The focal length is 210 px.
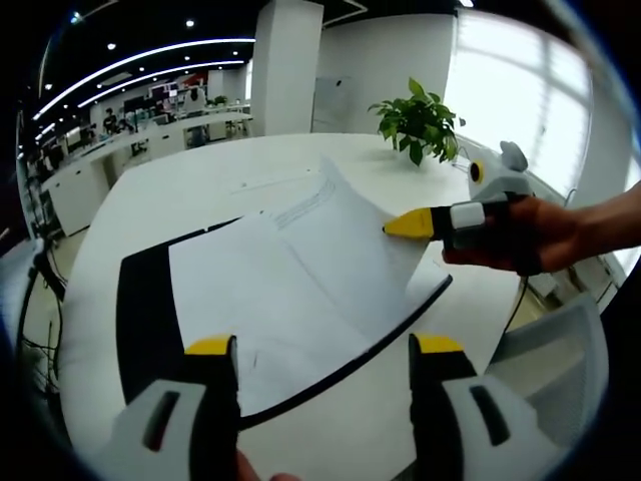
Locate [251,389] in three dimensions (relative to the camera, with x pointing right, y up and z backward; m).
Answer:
(-0.068, -0.142, -0.156)

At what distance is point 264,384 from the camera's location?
0.534 ft

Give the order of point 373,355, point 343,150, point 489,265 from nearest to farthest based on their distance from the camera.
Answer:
1. point 489,265
2. point 373,355
3. point 343,150

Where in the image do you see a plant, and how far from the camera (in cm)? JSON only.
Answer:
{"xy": [421, 120], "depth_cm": 67.9}

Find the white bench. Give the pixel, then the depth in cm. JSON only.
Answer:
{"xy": [200, 185], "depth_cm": 48.3}

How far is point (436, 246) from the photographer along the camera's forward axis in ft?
1.22

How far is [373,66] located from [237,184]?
2.93 metres

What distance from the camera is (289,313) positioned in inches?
9.05

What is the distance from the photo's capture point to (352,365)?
193mm

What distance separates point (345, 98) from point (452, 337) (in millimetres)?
3373

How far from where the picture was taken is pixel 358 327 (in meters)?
0.22

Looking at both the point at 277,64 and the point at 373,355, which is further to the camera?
the point at 277,64

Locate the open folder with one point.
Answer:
(139, 312)

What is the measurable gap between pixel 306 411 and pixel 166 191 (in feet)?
1.93

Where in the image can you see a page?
(341, 229)

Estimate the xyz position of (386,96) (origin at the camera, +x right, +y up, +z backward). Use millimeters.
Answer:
(832, 1892, -2229)

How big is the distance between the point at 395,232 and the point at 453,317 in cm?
17.2

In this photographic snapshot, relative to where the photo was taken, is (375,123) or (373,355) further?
(375,123)

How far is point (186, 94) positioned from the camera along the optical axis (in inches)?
108.89

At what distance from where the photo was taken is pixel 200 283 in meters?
0.25

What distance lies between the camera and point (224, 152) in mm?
729
